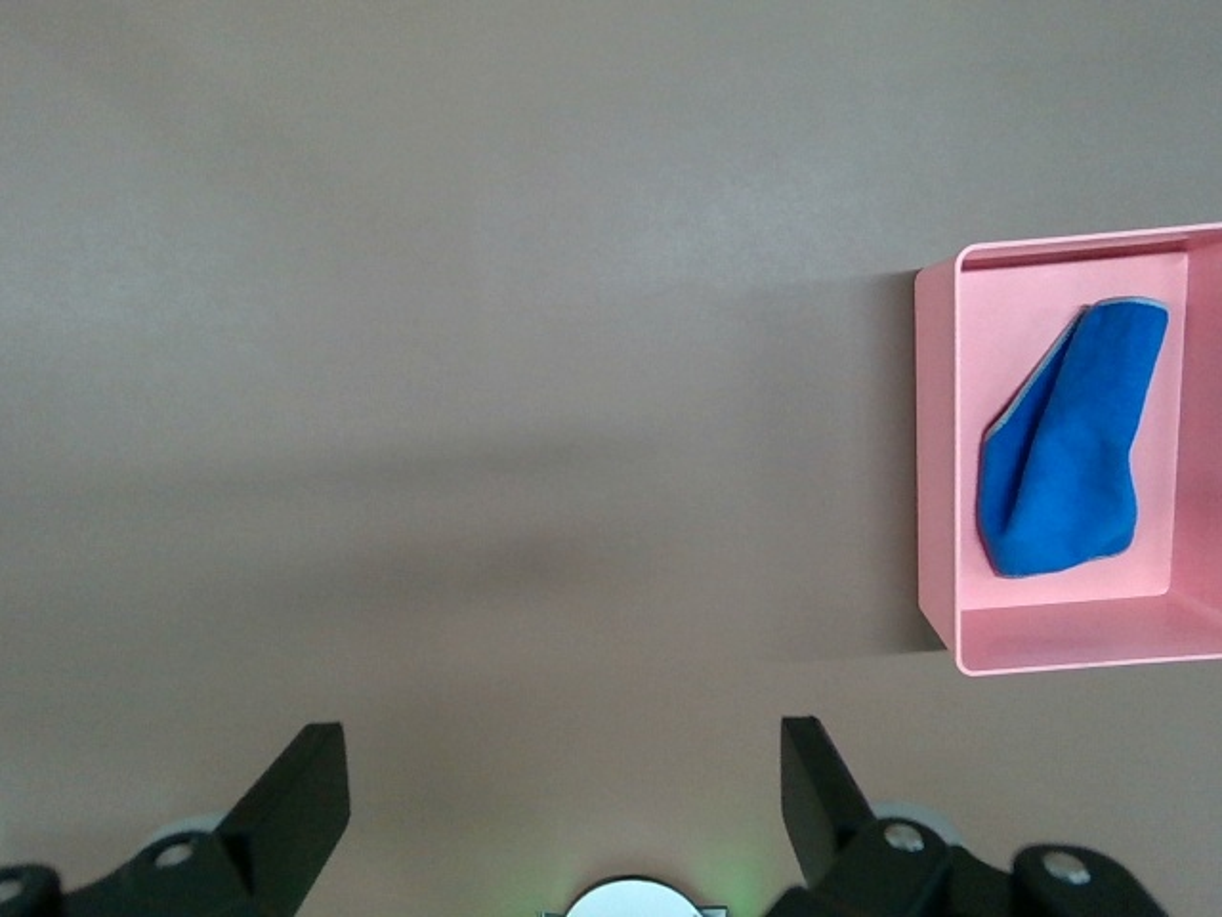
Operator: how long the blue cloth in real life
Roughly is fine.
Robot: 22 cm.
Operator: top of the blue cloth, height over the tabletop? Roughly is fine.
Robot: 6 cm.
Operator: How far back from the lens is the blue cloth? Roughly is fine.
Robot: 60 cm.
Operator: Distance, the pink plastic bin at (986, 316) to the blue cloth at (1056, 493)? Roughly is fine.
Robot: 16 cm.
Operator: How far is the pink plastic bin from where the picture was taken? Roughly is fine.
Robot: 61 cm.
